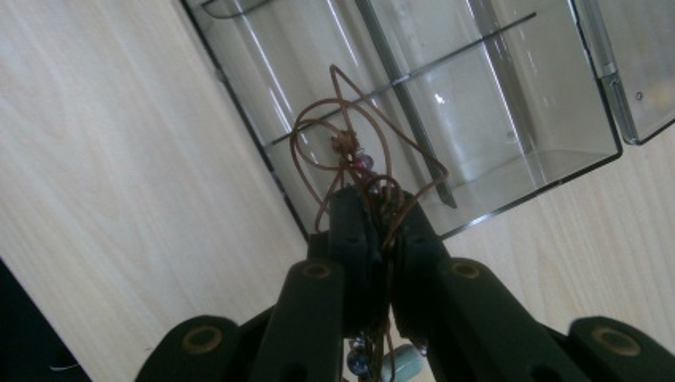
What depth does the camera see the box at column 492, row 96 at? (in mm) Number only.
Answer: 168
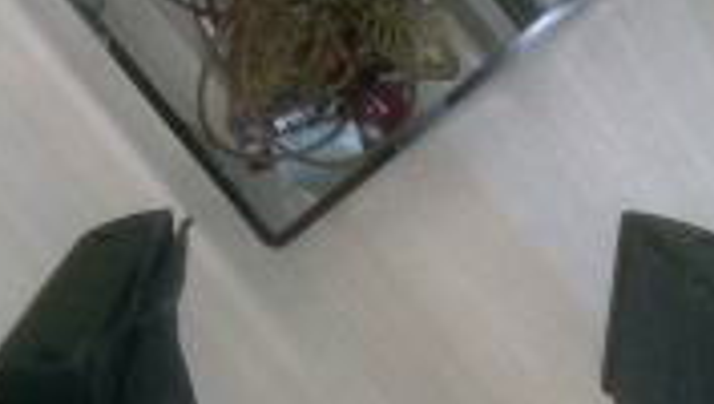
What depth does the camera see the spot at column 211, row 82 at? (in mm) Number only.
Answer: 182
